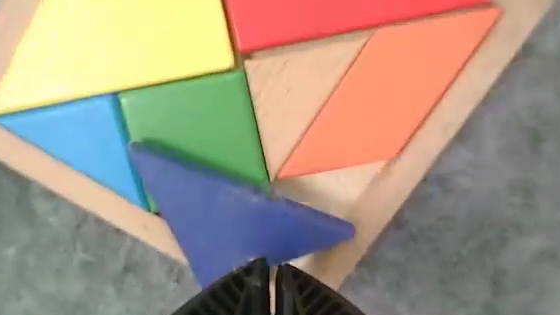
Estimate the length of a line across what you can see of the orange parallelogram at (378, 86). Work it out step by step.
Actual size ≈ 2.7 cm
Opposite edges: (350, 66), (423, 119)
Size in pixels = sqrt((423 - 350)^2 + (119 - 66)^2) = 90 px
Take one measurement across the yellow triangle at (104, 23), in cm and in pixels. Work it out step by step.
Actual size ≈ 5.6 cm
Opposite edges: (20, 40), (221, 1)
Size in pixels = sqrt((221 - 20)^2 + (40 - 1)^2) = 205 px
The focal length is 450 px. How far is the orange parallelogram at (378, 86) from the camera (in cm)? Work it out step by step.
Depth = focal length * actual size / size in pixels = 450 * 2.7 / 90 = 13.5 cm
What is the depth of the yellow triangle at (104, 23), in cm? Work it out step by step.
Depth = focal length * actual size / size in pixels = 450 * 5.6 / 205 = 12.3 cm
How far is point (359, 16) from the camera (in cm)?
12.4
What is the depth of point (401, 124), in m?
0.134
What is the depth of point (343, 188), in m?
0.142
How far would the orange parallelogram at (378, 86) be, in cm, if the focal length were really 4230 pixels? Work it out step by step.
Depth = focal length * actual size / size in pixels = 4230 * 2.7 / 90 = 126.9 cm
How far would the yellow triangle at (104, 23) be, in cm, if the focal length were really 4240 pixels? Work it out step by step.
Depth = focal length * actual size / size in pixels = 4240 * 5.6 / 205 = 115.8 cm
